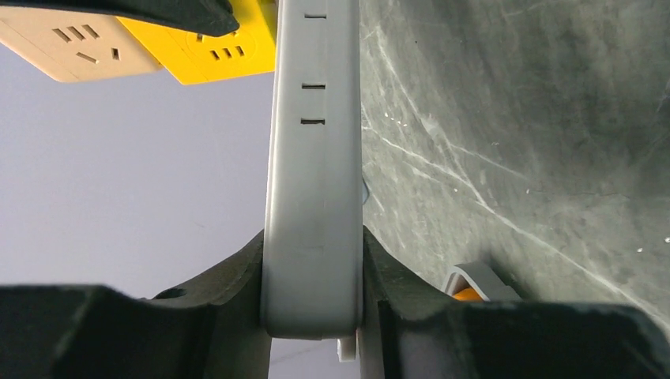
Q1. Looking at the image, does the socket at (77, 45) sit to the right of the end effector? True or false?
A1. False

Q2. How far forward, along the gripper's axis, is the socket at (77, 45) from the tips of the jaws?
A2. 0.064 meters

